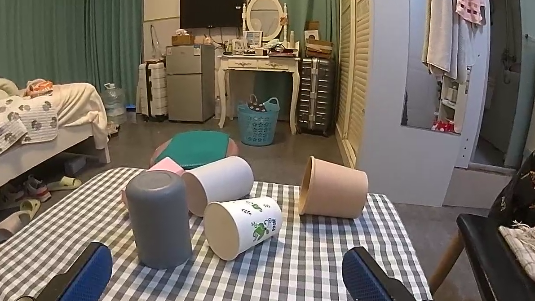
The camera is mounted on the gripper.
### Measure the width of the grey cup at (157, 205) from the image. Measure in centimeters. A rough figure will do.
6 cm

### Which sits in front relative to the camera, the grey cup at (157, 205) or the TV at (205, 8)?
the grey cup

